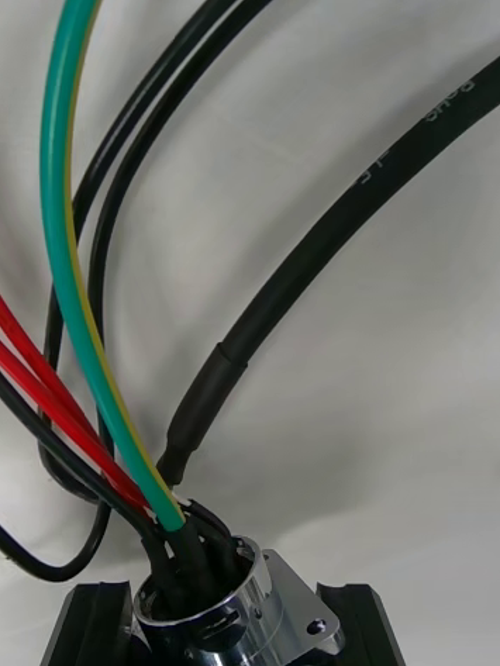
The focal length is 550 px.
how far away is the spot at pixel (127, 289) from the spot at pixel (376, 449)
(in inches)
2.2 inches

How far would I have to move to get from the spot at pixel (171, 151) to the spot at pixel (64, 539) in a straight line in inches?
3.1 inches

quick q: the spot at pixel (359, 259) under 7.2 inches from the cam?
yes

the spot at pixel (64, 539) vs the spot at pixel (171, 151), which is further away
the spot at pixel (64, 539)

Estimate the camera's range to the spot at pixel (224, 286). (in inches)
3.6 inches

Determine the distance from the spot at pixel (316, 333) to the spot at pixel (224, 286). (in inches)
0.7 inches

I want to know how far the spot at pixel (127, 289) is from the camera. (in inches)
3.5 inches

